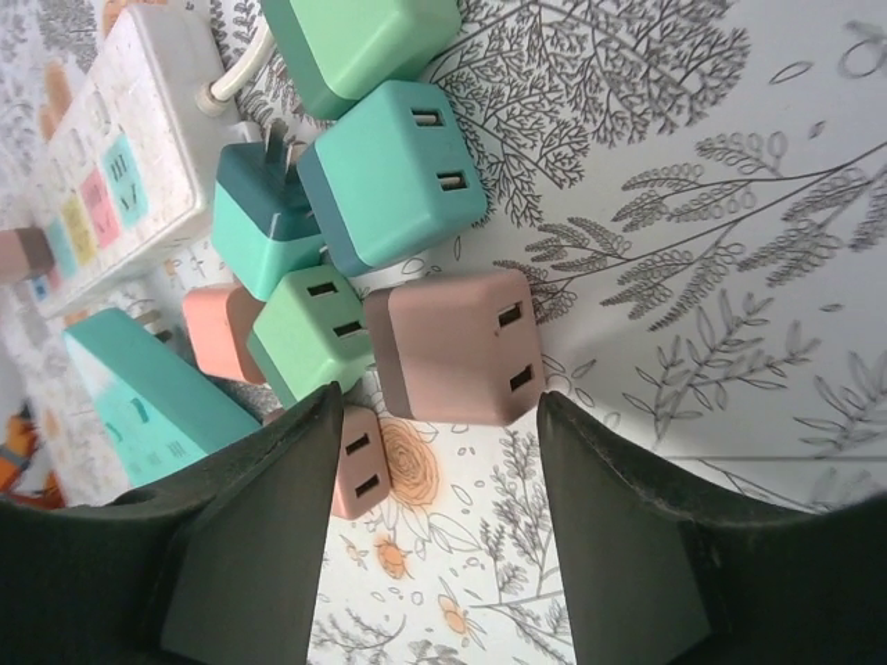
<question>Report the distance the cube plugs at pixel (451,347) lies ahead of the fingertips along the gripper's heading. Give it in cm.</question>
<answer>0.9 cm</answer>
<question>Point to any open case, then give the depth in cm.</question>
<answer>No open case in view, so I can't say.</answer>
